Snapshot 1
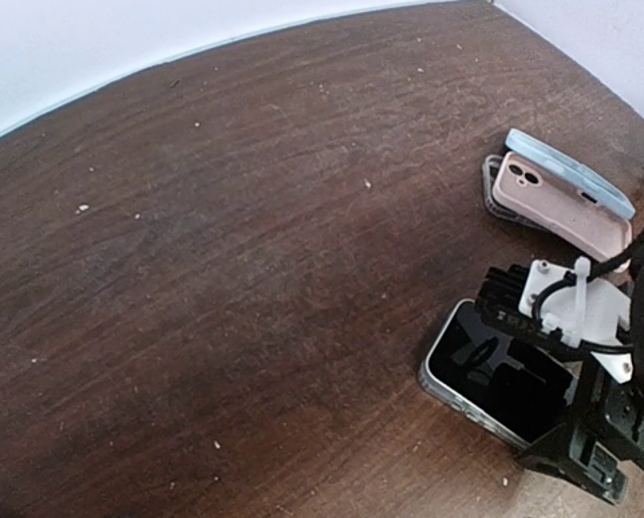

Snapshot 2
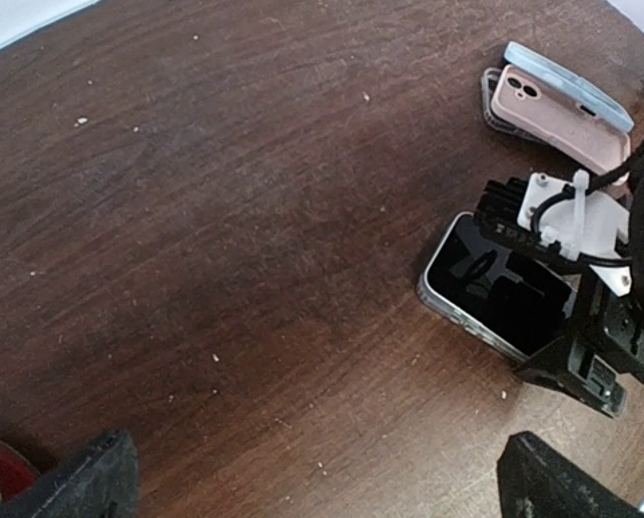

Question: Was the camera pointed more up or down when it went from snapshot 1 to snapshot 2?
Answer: Down

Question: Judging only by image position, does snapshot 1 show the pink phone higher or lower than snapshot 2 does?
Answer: Lower

